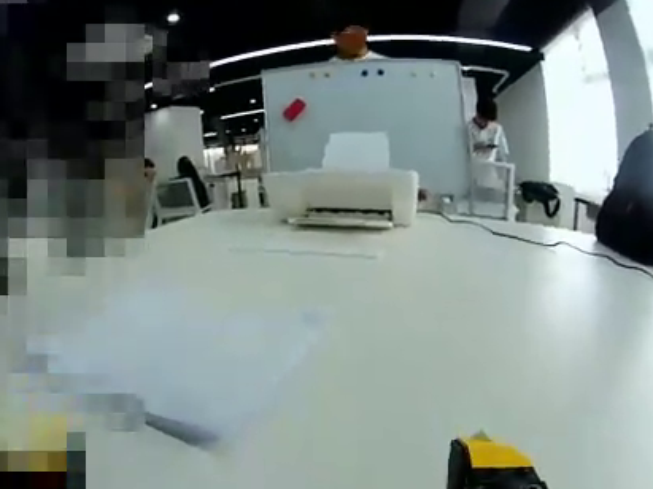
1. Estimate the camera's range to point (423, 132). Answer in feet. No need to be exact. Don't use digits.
Four feet
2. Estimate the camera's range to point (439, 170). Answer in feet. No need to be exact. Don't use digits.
Four feet
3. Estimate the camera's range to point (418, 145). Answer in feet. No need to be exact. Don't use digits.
Four feet
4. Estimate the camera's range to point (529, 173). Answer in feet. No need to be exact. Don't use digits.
Fourteen feet
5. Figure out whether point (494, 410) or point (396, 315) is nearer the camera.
Point (494, 410)
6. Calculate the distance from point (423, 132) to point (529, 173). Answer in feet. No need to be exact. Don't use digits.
Thirteen feet
